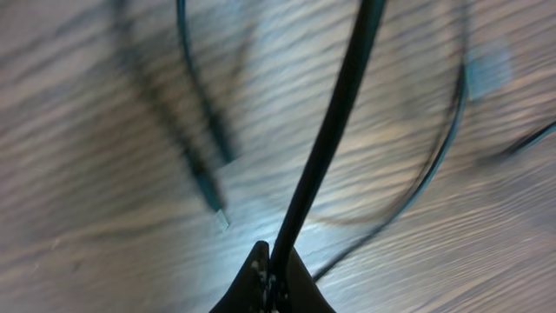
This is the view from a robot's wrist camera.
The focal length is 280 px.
Point 352,115 from point 43,154, distance? (in centimeters) Just the number.
16.8

Of point 456,157 and point 43,154, which lies nearer to the camera?
point 43,154

i need the depth for point 194,220
(in centimeters) Just the number.
17.0

Distance of point 539,208 from the lens? (in centimeters) Just the number.
22.5

What is the Euclidean distance between point 413,49 and point 456,157? (in centimeters) Just the number.
8.3

Could you estimate how far point 109,245 is from the camera? (in centimeters) Just the number.
16.4

